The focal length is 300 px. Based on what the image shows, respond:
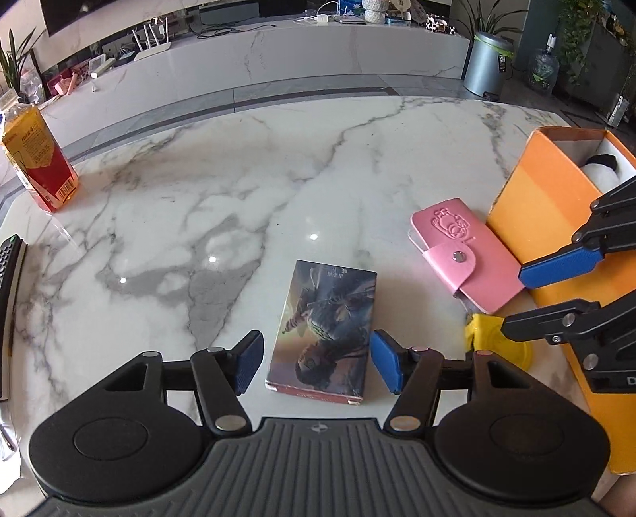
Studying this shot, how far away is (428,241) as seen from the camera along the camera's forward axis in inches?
8.60

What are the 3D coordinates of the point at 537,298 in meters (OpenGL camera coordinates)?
(0.189, -0.028, -0.205)

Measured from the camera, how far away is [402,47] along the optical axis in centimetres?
127.8

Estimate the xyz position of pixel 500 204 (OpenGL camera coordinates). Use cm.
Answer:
(15.8, 5.3, -22.0)

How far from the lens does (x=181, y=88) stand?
1195 mm

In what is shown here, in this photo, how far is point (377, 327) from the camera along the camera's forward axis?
0.202 metres

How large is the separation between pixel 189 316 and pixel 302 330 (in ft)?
0.297

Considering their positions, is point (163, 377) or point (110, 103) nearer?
point (163, 377)

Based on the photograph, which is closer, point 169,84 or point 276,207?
point 276,207

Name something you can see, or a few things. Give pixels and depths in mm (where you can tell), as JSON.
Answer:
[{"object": "marble table", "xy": [238, 178], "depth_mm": 285}, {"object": "picture-printed card box", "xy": [325, 330], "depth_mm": 176}, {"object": "tea bottle", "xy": [35, 160]}, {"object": "orange box", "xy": [548, 207], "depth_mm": 170}]

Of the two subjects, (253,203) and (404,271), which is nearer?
(404,271)

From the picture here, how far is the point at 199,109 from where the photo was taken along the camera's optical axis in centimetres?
118.0

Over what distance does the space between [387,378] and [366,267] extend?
0.127 m

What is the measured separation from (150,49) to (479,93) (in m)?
1.846

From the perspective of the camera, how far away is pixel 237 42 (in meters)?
1.087

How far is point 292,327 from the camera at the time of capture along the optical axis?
0.177 m

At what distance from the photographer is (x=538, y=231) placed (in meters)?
0.187
